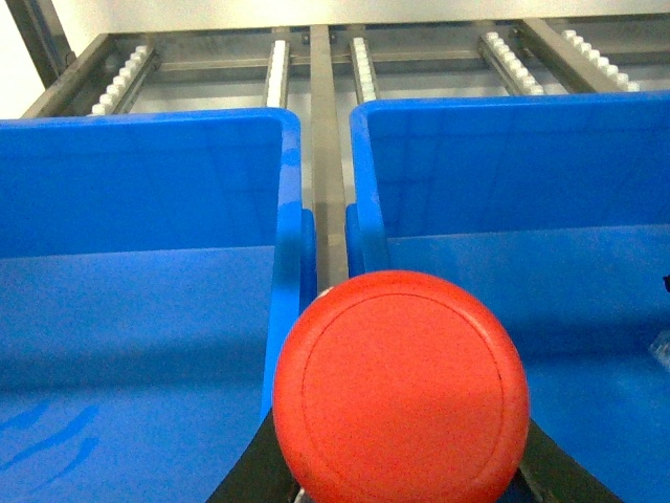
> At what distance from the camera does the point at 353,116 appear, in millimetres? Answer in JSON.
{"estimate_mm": 342}
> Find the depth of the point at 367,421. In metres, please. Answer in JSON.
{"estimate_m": 0.061}
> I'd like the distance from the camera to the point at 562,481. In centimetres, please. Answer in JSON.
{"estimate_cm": 6.2}
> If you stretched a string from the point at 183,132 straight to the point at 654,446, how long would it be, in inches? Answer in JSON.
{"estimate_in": 17.8}
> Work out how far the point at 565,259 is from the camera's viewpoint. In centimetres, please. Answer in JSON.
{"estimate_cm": 45.0}
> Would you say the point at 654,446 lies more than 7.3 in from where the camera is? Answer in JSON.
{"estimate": true}
